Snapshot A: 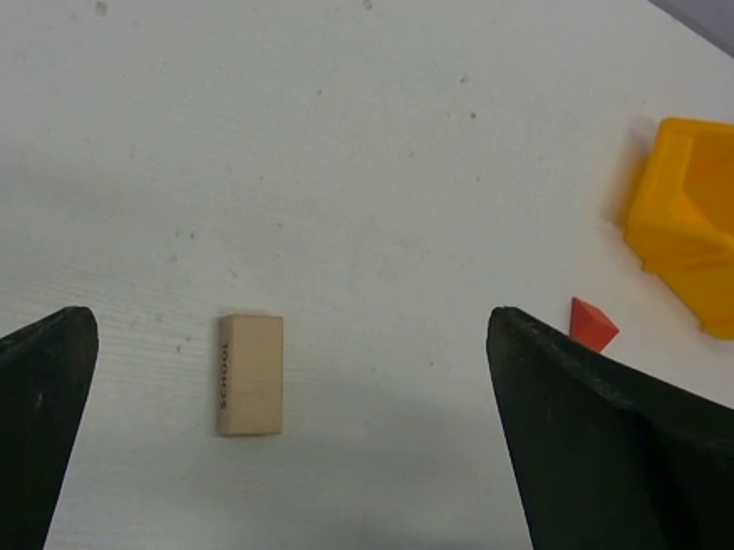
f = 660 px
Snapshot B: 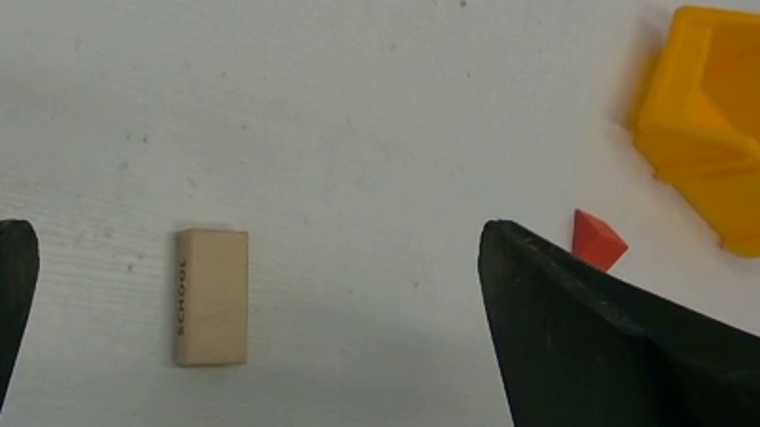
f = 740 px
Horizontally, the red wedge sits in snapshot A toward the right.
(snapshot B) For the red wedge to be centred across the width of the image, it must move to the left.
